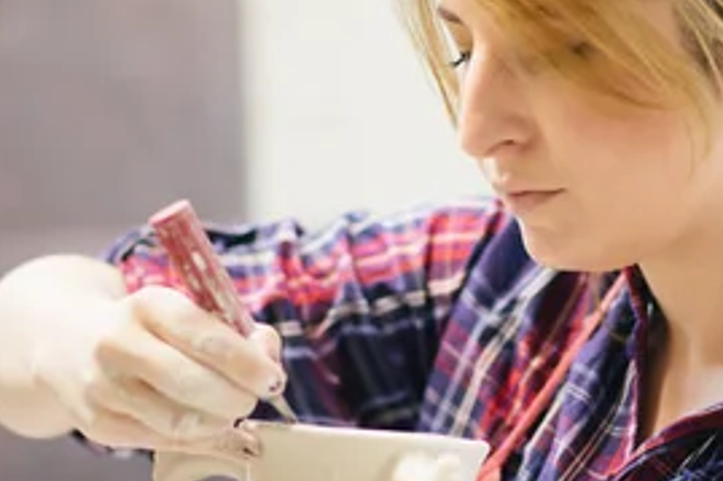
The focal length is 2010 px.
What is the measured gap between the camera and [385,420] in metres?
1.40

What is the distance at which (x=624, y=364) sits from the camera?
49.4 inches

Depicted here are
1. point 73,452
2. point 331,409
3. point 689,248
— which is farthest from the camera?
point 73,452

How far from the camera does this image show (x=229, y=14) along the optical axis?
3258 mm

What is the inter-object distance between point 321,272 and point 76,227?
6.31 ft

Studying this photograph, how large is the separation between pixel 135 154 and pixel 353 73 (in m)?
0.37

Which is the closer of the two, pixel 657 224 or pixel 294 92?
pixel 657 224

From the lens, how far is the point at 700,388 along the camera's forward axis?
1190 millimetres

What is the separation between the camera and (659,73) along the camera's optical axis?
3.44 feet

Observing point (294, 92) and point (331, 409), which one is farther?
point (294, 92)

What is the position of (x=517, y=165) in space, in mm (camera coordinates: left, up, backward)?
(-85, 41, -1101)

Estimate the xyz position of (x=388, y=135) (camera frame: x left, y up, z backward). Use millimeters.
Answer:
(-44, 172, -3317)

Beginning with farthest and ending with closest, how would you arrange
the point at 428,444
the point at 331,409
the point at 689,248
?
the point at 331,409 > the point at 689,248 > the point at 428,444

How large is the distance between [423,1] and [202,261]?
0.23 meters

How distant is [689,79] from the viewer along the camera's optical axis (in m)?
1.06

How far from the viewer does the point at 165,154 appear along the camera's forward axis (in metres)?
3.27

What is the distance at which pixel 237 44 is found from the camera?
10.7 ft

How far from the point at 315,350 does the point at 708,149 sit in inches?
14.8

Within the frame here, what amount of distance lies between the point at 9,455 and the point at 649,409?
2.17 m

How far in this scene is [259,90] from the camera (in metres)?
3.29

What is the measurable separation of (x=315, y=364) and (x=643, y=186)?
352 millimetres

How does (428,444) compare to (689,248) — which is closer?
(428,444)

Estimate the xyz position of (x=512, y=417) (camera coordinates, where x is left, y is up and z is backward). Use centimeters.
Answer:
(-10, -11, -130)
